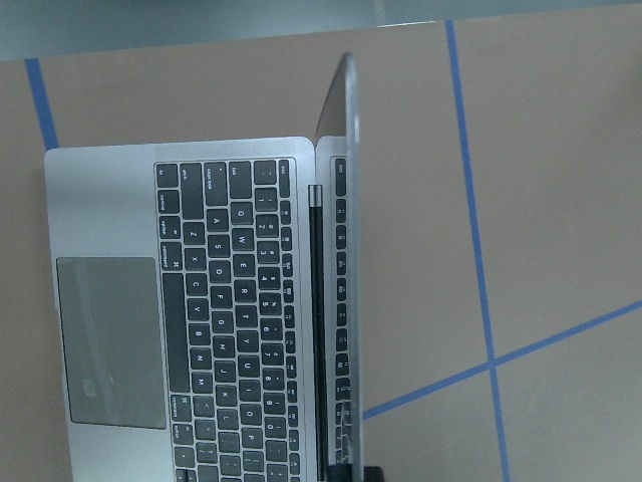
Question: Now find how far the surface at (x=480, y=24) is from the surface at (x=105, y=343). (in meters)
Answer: It's about 0.479 metres.

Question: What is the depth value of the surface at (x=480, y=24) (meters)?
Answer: I'd say 0.500 metres.

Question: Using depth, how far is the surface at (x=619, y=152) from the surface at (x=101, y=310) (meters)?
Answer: Around 0.621 metres.

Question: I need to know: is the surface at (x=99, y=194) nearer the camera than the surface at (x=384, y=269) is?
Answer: Yes

